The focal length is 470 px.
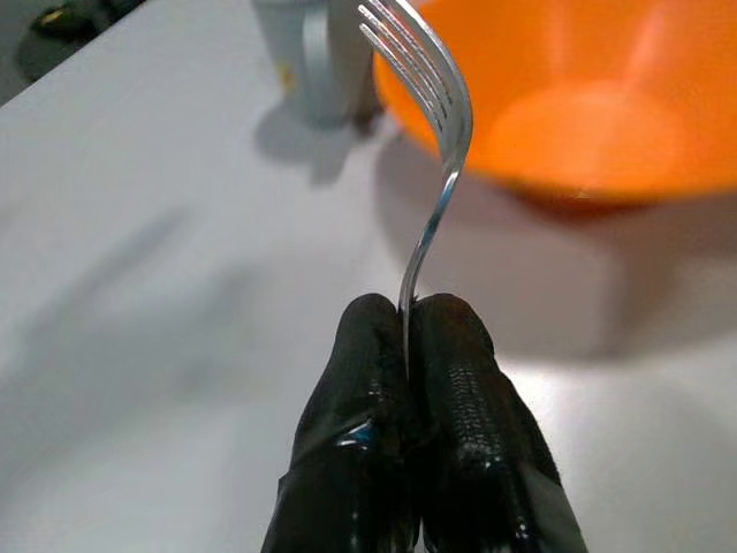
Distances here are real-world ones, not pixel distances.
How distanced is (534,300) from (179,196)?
199 mm

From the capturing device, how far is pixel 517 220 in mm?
211

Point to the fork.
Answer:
[457, 125]

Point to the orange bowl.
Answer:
[598, 104]

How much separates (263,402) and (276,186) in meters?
0.122

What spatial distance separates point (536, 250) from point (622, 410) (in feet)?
0.237

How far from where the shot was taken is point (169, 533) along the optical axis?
0.156 metres

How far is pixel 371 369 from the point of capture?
68 millimetres

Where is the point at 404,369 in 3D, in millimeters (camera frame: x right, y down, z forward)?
(5, 15, 73)

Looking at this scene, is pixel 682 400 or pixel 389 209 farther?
pixel 389 209

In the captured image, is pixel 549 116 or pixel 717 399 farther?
pixel 549 116

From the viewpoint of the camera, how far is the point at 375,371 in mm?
68

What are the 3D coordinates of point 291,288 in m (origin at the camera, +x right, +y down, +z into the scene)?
(-0.036, 0.006, 0.210)

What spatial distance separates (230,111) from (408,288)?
0.832 ft

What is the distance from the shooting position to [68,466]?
0.178 meters

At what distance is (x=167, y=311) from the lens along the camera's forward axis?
216mm

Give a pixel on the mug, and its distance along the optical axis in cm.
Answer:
(306,57), 21.9 cm

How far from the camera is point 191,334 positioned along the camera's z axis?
20.5 cm

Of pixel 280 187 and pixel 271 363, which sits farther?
pixel 280 187

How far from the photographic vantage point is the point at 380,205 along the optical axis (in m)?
0.230
